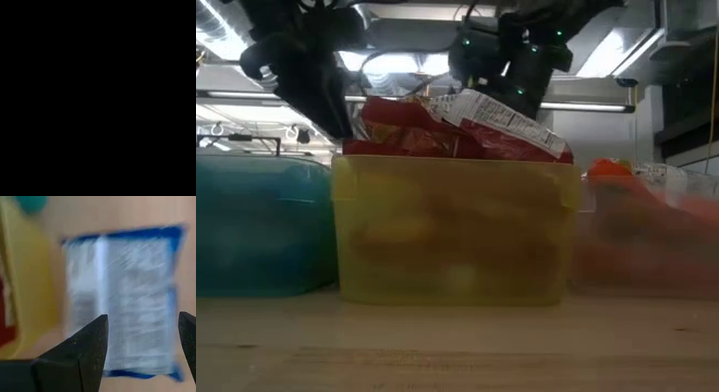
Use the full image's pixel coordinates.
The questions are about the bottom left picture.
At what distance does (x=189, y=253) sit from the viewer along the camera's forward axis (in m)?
0.170

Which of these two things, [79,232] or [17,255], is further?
[79,232]

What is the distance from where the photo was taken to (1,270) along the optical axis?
0.188 m

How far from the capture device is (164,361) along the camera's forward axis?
0.149m

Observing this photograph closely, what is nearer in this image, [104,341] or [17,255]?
[104,341]

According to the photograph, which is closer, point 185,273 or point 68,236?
point 185,273

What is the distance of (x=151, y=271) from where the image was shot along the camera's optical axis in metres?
0.147

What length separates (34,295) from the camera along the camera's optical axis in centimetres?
17.3

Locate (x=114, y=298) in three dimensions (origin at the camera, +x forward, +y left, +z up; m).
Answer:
(0.154, -0.015, -0.004)

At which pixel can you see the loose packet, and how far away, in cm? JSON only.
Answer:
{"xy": [123, 299], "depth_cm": 15.2}

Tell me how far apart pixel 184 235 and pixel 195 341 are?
0.133 meters

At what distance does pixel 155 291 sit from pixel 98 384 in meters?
0.091

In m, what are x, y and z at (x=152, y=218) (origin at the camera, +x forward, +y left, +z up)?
(0.179, -0.058, 0.080)

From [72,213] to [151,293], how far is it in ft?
0.413

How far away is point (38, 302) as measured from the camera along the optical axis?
180 millimetres

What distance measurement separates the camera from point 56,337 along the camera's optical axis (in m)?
0.203

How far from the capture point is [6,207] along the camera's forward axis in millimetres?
154

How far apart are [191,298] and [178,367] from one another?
74mm
